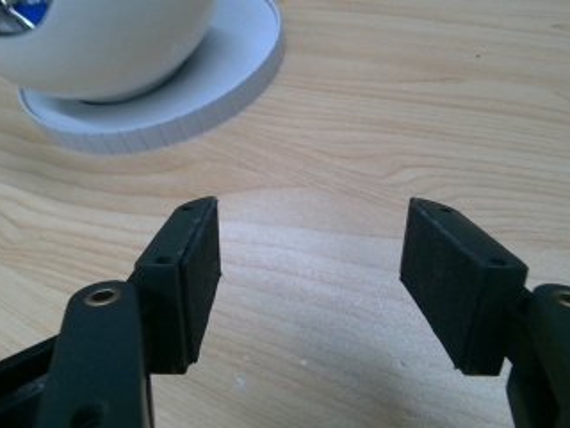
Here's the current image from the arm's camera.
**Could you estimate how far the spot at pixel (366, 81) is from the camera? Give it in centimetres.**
The spot at pixel (366, 81) sits about 21.7 centimetres away.

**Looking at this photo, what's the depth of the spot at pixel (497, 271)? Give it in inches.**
I'd say 2.8 inches.

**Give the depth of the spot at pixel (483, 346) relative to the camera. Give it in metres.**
Approximately 0.076 metres.

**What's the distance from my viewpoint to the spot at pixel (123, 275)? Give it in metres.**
Looks like 0.162 metres.

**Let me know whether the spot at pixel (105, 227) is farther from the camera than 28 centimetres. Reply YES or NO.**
NO.

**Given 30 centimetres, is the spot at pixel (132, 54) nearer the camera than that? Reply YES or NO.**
YES.

